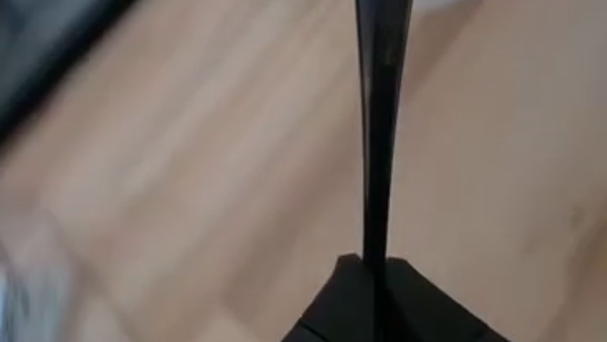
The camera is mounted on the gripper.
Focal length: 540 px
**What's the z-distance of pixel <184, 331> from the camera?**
Close to 25.5 cm.

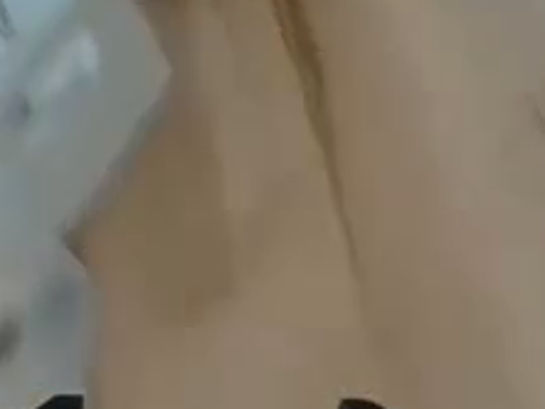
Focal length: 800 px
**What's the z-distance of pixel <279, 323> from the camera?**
Close to 29.1 cm.

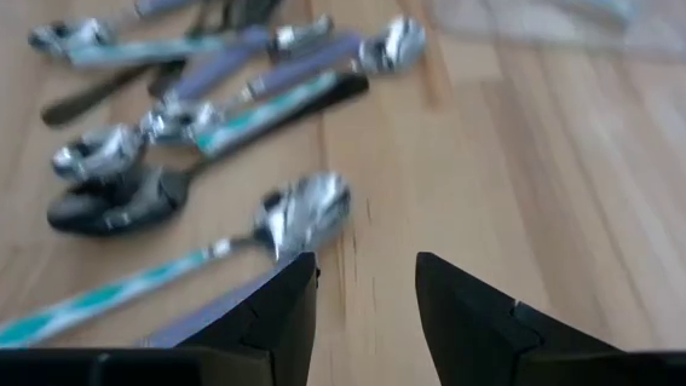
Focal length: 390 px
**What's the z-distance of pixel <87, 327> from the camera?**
Close to 19.1 cm.

